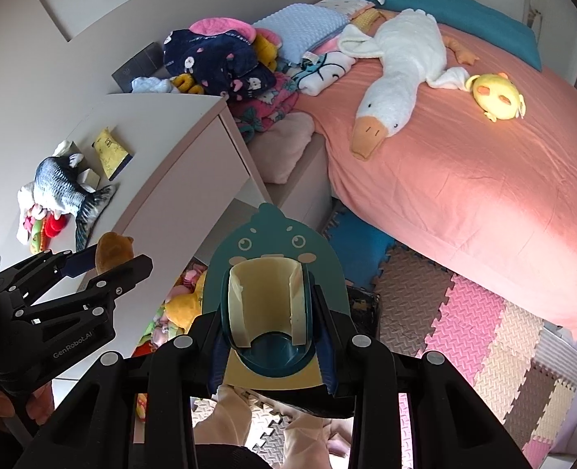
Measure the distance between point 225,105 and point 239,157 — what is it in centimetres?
10.5

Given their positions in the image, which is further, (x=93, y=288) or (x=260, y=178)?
(x=260, y=178)

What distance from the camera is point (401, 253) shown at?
35.90 inches

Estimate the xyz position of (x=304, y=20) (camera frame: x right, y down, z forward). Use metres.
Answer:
(0.075, -0.776, 0.665)

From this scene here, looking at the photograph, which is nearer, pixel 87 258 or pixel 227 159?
pixel 87 258

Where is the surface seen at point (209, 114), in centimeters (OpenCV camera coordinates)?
(-10.7, -16.6, 30.7)

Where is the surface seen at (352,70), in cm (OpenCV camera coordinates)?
(23.0, -56.3, 71.4)

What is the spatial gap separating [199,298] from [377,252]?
70.3 cm

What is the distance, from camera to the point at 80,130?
0.427 metres

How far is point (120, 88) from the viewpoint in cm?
51.7

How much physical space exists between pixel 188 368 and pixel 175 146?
0.290 metres

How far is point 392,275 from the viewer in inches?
34.96

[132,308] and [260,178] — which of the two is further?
[260,178]

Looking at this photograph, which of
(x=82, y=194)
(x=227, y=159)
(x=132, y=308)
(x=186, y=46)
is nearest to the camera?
(x=82, y=194)

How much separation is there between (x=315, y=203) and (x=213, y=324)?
2.478 feet

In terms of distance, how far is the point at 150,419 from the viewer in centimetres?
4.2

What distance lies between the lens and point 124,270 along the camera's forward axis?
14.1 cm

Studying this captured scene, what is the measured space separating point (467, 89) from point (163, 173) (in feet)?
3.163

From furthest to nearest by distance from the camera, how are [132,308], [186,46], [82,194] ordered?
[186,46] > [132,308] > [82,194]

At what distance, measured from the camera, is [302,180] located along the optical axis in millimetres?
665

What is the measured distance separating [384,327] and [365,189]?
48.6 cm

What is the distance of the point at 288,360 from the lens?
0.336 ft

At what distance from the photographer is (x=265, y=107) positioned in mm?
592
